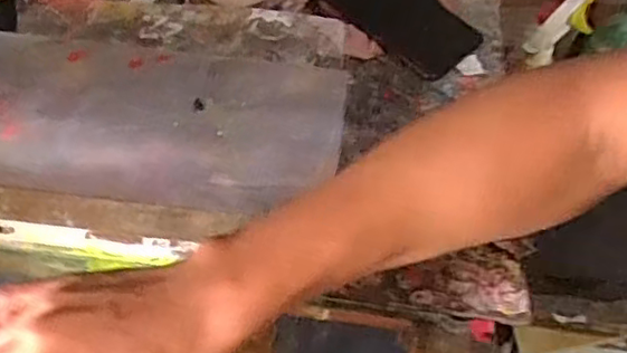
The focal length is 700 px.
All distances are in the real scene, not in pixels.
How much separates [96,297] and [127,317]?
0.020 metres

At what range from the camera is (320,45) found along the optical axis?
62.2 centimetres

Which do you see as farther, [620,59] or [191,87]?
[191,87]

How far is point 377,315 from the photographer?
0.491 meters

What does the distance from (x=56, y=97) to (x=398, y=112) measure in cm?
28.3

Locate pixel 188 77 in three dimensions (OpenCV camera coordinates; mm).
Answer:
(-87, -69, 475)

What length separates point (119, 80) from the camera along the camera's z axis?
468 millimetres

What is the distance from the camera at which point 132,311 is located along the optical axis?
0.313 meters

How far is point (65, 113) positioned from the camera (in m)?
0.454

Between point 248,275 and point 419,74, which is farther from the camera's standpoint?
point 419,74

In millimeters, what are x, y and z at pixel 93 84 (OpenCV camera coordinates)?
(-153, -64, 466)

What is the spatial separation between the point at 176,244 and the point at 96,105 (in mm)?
108

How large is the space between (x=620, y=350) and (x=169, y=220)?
917 mm

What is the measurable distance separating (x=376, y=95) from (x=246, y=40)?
12.6cm

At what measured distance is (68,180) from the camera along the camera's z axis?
0.467 meters

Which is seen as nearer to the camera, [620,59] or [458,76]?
[620,59]

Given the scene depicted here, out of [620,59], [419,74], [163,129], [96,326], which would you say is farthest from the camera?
[419,74]

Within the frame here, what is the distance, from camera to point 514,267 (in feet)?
1.674

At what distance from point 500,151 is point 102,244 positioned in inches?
10.55

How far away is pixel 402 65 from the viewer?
62.7cm

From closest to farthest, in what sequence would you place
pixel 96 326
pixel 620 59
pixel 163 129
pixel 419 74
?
pixel 96 326, pixel 620 59, pixel 163 129, pixel 419 74

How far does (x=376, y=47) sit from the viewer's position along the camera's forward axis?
0.623m

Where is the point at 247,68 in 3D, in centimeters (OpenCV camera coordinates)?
(-4.7, -7.6, 48.4)
